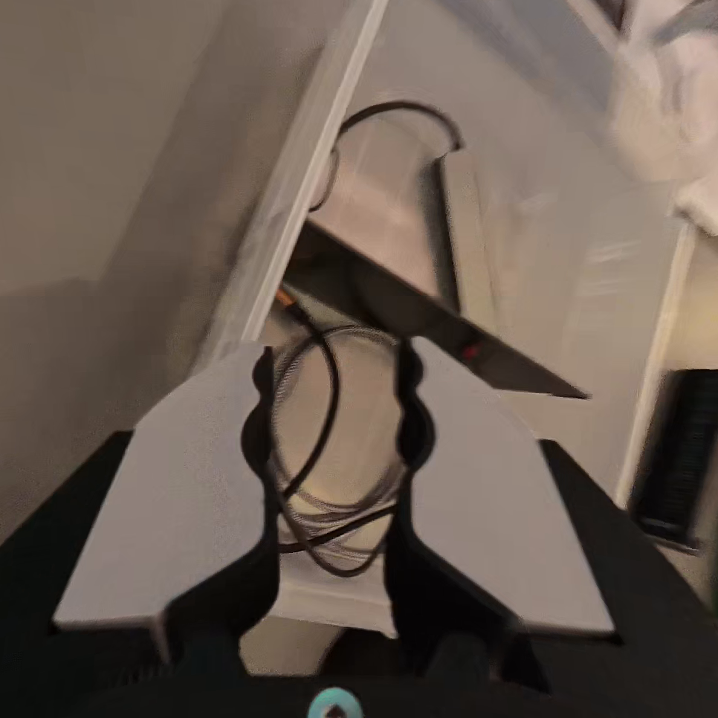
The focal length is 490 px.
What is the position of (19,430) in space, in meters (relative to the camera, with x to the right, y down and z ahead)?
(-0.140, 0.030, 0.193)

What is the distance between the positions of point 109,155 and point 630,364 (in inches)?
10.95

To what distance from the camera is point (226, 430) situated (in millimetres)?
92

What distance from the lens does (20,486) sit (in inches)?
7.61

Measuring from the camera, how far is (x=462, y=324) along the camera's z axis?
0.24 m

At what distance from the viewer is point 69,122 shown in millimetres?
206

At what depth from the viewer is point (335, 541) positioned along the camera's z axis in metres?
0.27

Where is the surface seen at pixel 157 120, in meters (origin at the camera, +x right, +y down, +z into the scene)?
(-0.093, -0.109, 0.225)

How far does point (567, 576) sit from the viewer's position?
6.8 centimetres

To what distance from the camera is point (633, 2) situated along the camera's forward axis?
421 millimetres

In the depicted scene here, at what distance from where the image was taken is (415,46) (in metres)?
0.30

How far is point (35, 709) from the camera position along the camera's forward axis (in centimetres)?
5.0

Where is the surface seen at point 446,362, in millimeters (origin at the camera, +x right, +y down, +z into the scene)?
(21, 1, 117)
